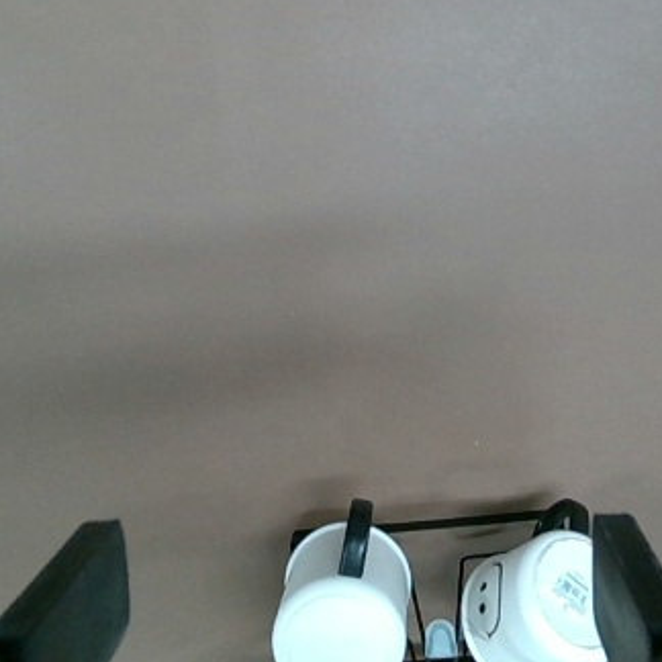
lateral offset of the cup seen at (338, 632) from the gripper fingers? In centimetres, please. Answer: 3 to the left
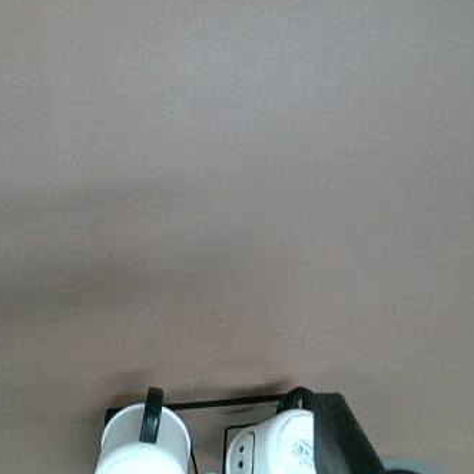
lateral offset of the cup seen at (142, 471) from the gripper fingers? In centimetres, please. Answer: 3 to the left
